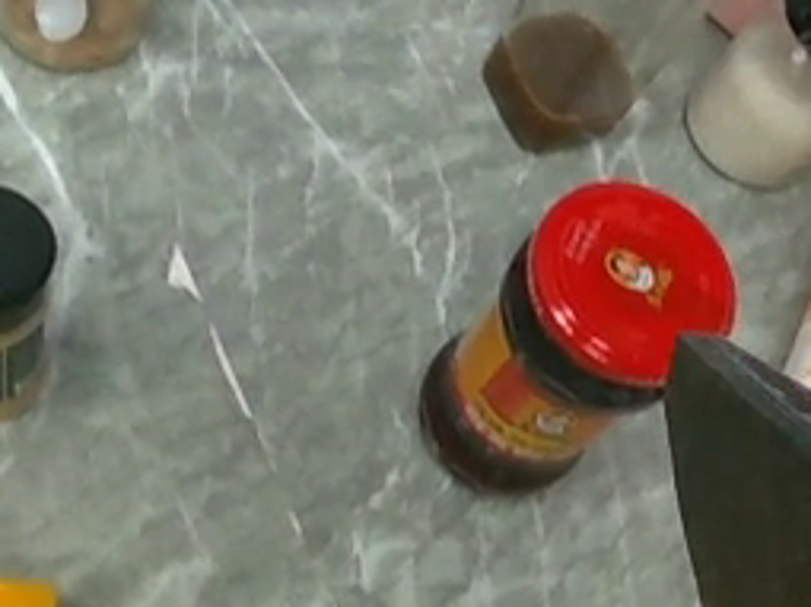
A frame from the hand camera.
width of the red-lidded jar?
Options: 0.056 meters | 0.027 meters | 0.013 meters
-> 0.056 meters
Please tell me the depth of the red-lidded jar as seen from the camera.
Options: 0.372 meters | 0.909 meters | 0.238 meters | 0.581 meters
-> 0.372 meters
